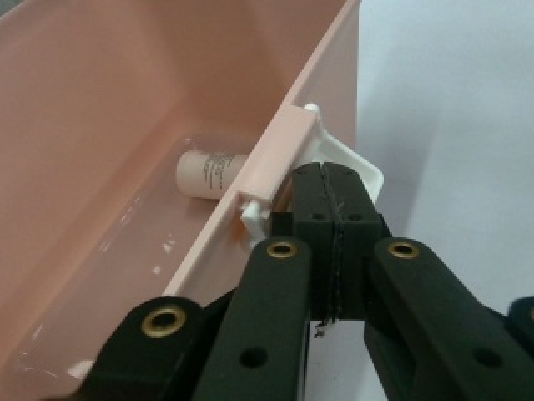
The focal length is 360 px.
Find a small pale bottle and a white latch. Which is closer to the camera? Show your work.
Small pale bottle: at (211, 172), depth ≈ 22.6 cm
White latch: at (337, 154), depth ≈ 12.5 cm
Comparison: 12.5 < 22.6
Answer: white latch
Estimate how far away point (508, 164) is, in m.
0.237
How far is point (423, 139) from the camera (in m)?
0.259
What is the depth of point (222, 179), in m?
0.224
